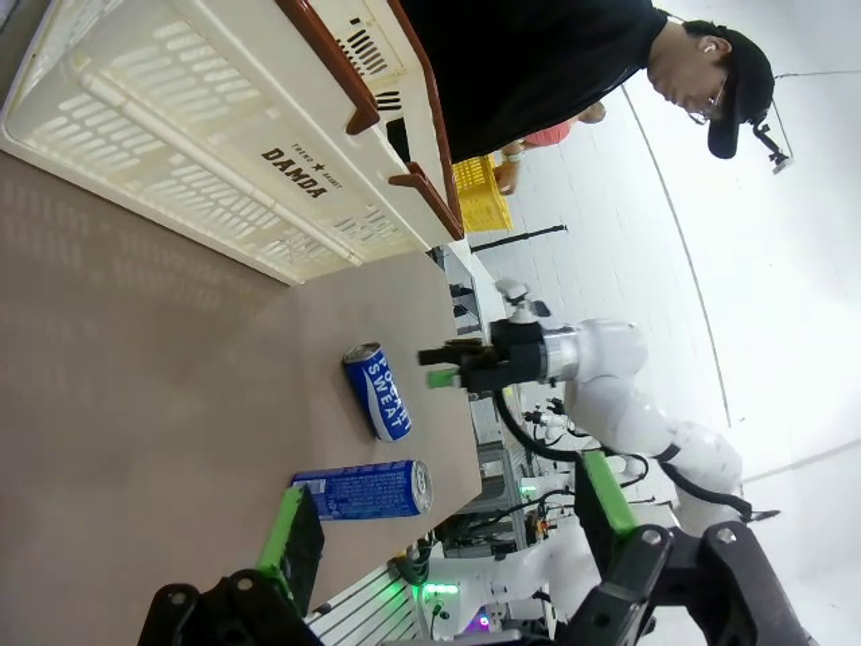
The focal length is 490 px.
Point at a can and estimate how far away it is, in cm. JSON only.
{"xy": [390, 490], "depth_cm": 41.3}
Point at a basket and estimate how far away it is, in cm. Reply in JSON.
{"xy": [486, 211], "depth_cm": 149.8}
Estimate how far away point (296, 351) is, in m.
0.521
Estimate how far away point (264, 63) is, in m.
0.216
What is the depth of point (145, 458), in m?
0.292
